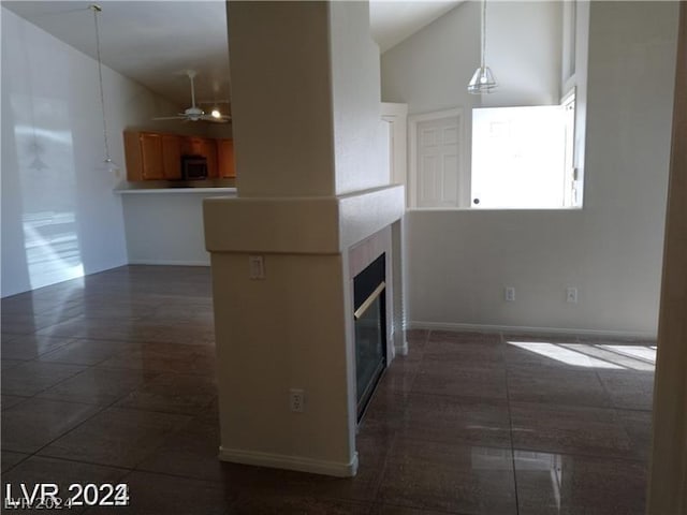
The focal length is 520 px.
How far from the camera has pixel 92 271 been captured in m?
7.43

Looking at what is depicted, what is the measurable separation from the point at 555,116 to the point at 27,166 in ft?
21.0

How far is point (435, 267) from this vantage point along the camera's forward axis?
173 inches

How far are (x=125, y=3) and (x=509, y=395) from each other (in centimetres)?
556

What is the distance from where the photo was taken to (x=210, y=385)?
11.2 feet

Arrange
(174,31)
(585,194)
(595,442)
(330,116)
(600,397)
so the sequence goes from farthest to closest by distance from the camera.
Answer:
(174,31) > (585,194) > (600,397) > (595,442) > (330,116)

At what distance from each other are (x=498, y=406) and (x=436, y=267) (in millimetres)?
1584

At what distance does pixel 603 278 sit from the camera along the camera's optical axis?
4094 millimetres

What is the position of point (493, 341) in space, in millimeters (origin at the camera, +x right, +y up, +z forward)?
(1186, -667, 4113)

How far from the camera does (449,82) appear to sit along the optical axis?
6.91 meters

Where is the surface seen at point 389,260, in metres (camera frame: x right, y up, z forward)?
(0.33, -0.02, 3.71)

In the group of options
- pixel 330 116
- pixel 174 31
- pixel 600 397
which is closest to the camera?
pixel 330 116

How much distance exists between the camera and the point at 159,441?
272 cm

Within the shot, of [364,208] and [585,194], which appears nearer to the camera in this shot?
[364,208]

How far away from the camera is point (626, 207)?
157 inches

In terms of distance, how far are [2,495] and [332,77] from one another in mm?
2312

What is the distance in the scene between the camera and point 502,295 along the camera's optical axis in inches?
169

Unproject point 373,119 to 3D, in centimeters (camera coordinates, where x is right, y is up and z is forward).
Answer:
(18, 84, 316)

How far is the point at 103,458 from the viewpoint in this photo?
8.41 feet

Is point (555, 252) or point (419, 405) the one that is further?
point (555, 252)

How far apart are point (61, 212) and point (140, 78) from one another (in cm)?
262

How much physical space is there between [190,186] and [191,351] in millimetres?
6669

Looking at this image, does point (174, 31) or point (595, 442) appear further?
point (174, 31)
